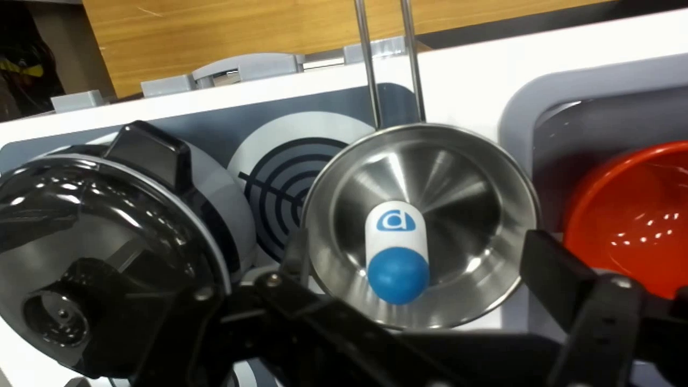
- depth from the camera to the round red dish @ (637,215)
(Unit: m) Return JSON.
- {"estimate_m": 0.27}
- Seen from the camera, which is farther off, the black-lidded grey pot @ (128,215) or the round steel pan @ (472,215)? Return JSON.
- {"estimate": "round steel pan"}
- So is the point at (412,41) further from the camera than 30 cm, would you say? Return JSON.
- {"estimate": false}
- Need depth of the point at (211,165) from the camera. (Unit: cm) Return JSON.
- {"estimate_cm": 21}
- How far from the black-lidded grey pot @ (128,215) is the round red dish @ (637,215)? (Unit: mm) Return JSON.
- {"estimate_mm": 305}
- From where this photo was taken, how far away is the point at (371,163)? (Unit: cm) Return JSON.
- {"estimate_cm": 21}
